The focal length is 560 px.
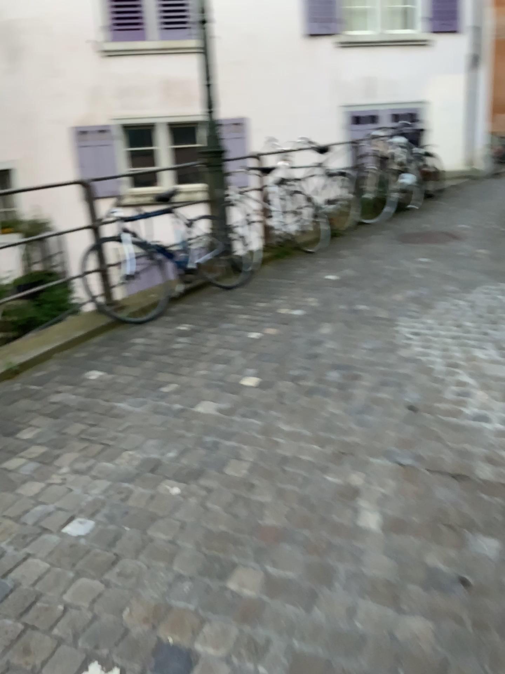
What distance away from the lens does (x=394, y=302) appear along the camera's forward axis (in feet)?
13.5

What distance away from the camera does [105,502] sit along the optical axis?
2047mm

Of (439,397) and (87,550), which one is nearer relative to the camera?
(87,550)

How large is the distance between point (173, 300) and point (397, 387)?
2.34 metres

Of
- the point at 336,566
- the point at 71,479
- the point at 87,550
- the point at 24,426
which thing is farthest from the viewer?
the point at 24,426

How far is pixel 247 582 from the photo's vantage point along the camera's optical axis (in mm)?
1646

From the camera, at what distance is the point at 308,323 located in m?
3.83

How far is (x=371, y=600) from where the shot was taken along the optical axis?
1.55 m

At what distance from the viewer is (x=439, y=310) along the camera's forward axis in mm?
3848

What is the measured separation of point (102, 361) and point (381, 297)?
2.11 metres

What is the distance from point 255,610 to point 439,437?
1.15 m

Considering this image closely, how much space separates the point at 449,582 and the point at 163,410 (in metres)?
1.54

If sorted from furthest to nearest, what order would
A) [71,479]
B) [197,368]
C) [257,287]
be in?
[257,287]
[197,368]
[71,479]

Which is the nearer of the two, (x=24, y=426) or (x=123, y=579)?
(x=123, y=579)

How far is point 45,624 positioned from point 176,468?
0.78 metres

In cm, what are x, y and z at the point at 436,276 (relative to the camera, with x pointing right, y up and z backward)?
(153, 44, -464)

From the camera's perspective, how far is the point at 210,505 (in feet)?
6.55

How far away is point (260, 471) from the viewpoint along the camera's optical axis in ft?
7.18

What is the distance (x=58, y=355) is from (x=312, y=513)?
2.22 metres

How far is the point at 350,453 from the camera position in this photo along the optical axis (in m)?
2.28

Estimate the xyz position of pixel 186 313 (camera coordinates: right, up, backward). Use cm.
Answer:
(-49, 12, -427)

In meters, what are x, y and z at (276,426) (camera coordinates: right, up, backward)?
(0.11, -0.43, -2.52)
